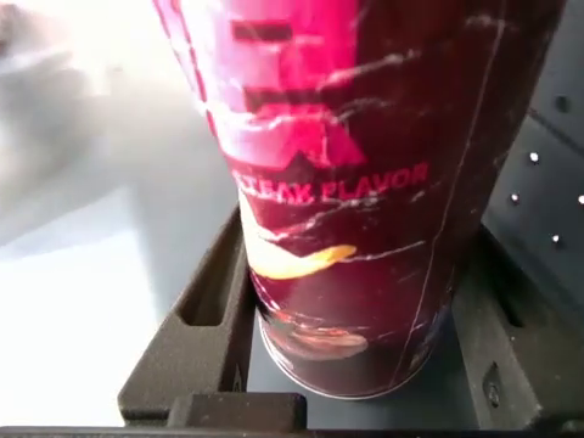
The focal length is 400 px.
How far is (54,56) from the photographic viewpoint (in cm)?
33.3

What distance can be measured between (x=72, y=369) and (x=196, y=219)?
85 millimetres

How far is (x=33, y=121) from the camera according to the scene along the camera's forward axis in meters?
0.283

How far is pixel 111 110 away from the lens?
28.1 cm

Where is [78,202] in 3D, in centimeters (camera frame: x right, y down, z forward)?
(-11.9, -0.9, 23.1)

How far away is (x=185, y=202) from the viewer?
0.727 feet

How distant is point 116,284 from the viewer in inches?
7.62

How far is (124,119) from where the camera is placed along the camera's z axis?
0.273 meters

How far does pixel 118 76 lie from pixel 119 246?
0.160 metres

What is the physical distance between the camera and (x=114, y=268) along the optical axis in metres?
0.199

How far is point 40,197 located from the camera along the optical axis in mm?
237

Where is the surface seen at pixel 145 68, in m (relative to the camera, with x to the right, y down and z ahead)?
(-0.109, -0.113, 0.307)

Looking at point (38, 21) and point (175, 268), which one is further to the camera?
point (38, 21)

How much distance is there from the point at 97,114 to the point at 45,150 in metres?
0.040

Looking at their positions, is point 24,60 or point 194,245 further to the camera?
point 24,60

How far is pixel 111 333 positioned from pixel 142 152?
0.116 m

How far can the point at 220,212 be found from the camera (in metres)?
0.213

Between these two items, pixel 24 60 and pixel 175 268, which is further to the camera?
pixel 24 60

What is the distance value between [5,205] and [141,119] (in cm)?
9.1

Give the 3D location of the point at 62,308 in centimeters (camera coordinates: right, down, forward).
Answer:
(-10.4, 4.1, 18.9)
